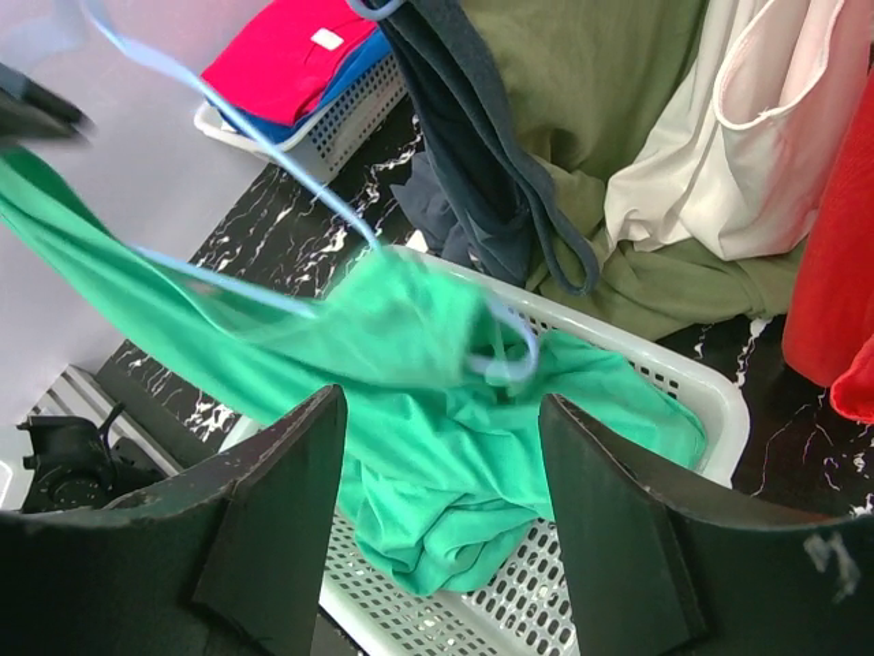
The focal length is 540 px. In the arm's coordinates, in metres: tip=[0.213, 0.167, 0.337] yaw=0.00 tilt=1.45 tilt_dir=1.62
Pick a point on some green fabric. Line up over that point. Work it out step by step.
Green fabric: pixel (444, 488)
Where the gripper would land: (597, 573)
Gap right in the image ≈ -0.089 m
Gap up in the image ≈ 0.050 m
Image right, in the arm's axes = (cos(yaw), sin(yaw)) = (cos(0.00), sin(0.00)) = (1.000, 0.000)
Image up, in the arm's axes = (-sin(yaw), cos(yaw)) = (0.000, 1.000)
Move = gap right × image right + gap up × image up = -0.089 × (1.000, 0.000) + 0.050 × (0.000, 1.000) = (-0.089, 0.050) m
New position = tip + move = (0.213, 0.167) + (-0.089, 0.050) = (0.124, 0.217) m
Length of the move = √((-0.089)² + 0.050²) = 0.102 m
Lined up to begin with (within 0.02 m)? 0.102 ≥ 0.02, so no
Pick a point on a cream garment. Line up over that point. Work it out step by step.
Cream garment: pixel (779, 64)
Where the gripper would land: (597, 573)
Gap right in the image ≈ 0.146 m
Gap up in the image ≈ 0.170 m
Image right, in the arm's axes = (cos(yaw), sin(yaw)) = (cos(0.00), sin(0.00)) = (1.000, 0.000)
Image up, in the arm's axes = (-sin(yaw), cos(yaw)) = (0.000, 1.000)
Move = gap right × image right + gap up × image up = 0.146 × (1.000, 0.000) + 0.170 × (0.000, 1.000) = (0.146, 0.170) m
New position = tip + move = (0.213, 0.167) + (0.146, 0.170) = (0.359, 0.337) m
Length of the move = √(0.146² + 0.170²) = 0.224 m
Lined up to begin with (within 0.02 m)? 0.224 ≥ 0.02, so no
